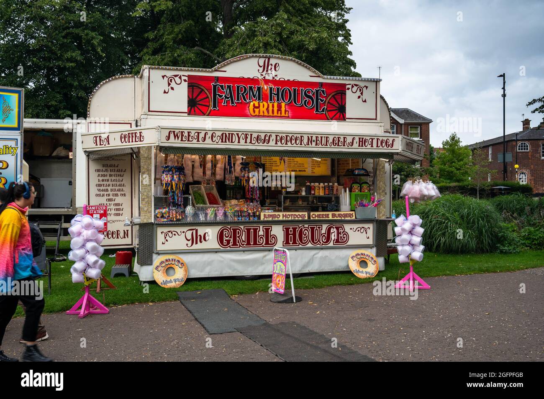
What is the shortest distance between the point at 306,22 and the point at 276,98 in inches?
483

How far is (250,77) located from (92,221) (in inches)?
200

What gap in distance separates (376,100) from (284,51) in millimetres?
10154

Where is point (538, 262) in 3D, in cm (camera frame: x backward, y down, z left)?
(-1305, 168, -712)

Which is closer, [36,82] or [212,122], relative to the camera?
[212,122]

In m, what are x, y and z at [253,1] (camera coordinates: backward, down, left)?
(-23.67, -9.63, 0.88)

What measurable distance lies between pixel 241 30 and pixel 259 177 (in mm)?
11651

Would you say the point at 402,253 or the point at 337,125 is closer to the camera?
the point at 402,253

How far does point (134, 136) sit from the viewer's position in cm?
992

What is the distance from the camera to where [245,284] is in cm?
1002

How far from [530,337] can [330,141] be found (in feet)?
18.3

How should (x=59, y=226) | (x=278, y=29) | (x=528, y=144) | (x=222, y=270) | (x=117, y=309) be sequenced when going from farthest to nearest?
(x=528, y=144) → (x=278, y=29) → (x=59, y=226) → (x=222, y=270) → (x=117, y=309)

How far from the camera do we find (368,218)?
36.8 ft

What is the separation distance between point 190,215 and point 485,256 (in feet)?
29.3

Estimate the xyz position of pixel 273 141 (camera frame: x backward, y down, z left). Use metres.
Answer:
(-10.30, -1.22, -0.02)

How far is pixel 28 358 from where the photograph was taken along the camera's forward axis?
5.12m

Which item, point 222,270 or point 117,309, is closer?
point 117,309

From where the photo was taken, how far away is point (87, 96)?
956 inches

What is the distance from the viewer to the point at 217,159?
12141 mm

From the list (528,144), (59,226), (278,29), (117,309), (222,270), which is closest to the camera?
(117,309)

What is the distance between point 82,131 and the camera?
1317 centimetres

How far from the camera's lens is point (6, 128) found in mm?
11453
